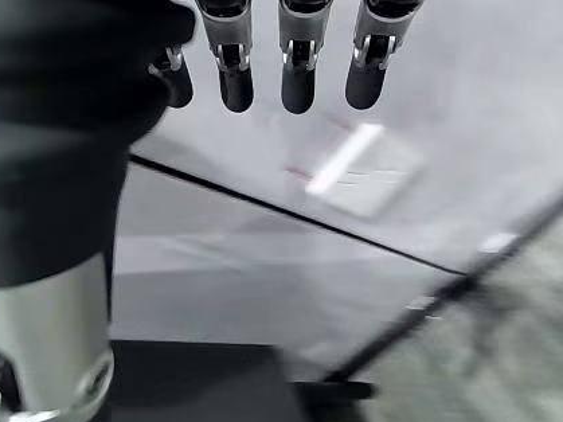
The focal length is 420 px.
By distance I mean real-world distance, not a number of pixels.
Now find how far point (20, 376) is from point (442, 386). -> 0.701m
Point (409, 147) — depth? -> 0.391m
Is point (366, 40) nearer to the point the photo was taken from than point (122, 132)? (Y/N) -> N
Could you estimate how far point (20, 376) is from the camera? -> 0.071m
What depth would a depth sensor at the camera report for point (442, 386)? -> 0.668m
